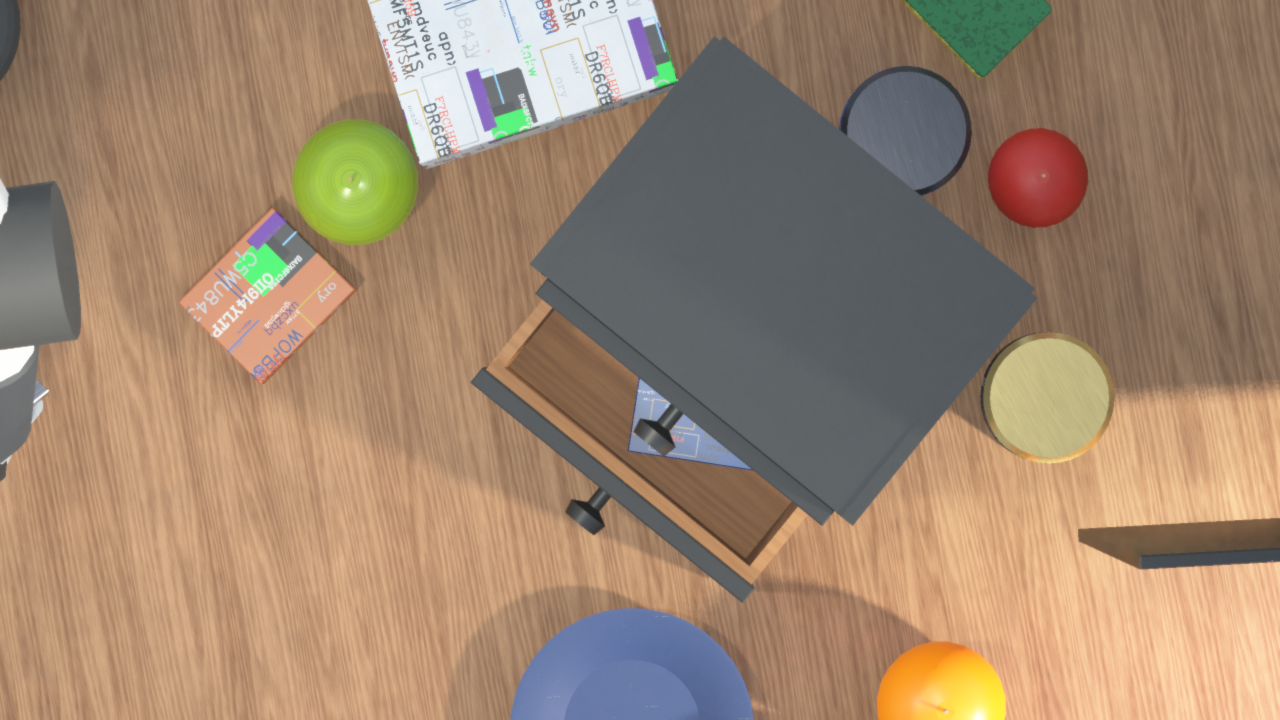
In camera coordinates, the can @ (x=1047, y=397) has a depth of 282 cm.
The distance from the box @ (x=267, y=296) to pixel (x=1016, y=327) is 49 cm.
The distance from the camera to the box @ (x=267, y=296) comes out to 283 cm.
